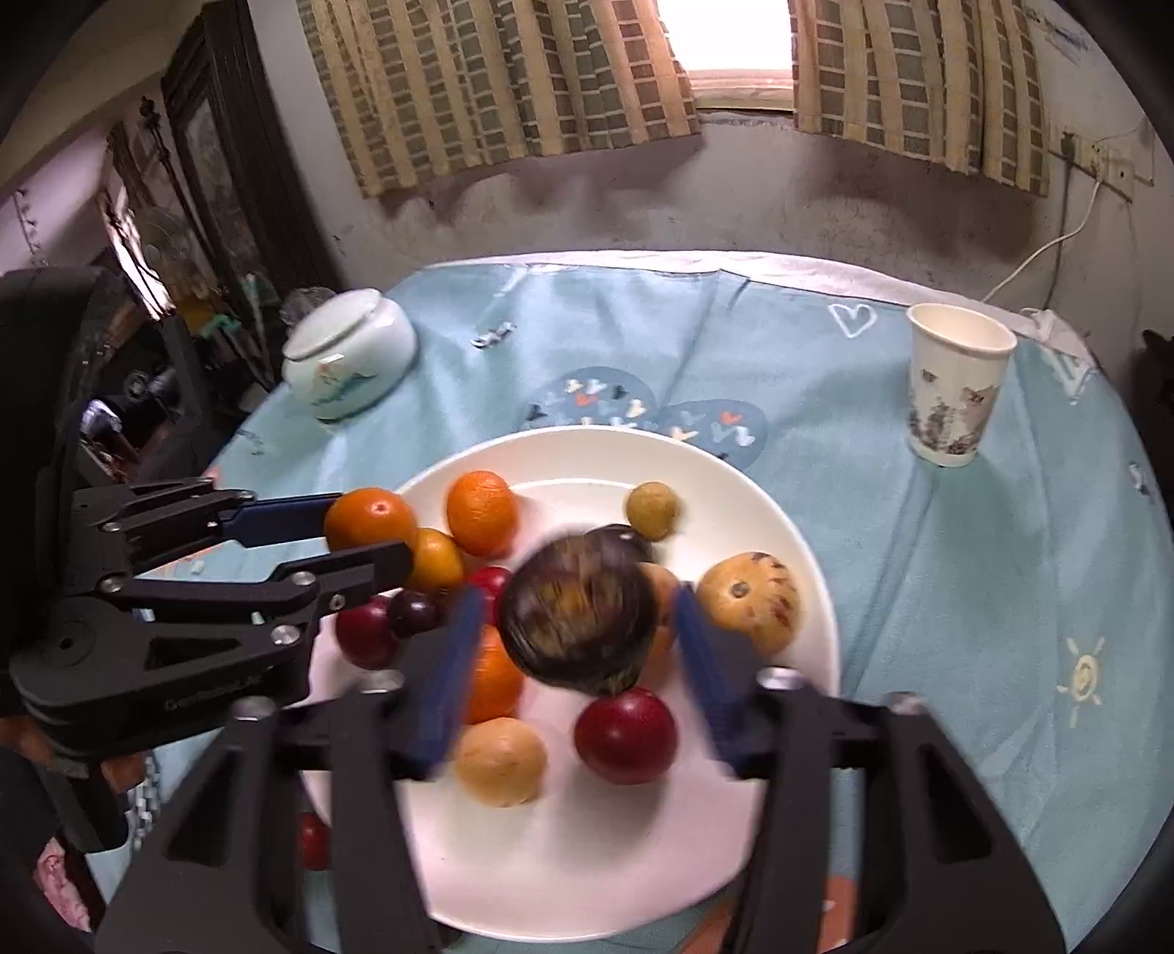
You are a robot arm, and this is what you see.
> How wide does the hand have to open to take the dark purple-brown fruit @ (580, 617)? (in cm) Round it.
Close to 4 centimeters.
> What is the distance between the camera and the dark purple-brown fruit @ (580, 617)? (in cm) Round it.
I'd estimate 10 centimeters.
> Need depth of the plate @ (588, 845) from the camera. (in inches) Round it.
Estimated at 5 inches.
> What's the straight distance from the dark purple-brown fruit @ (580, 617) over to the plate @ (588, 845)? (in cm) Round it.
Roughly 12 centimeters in a straight line.
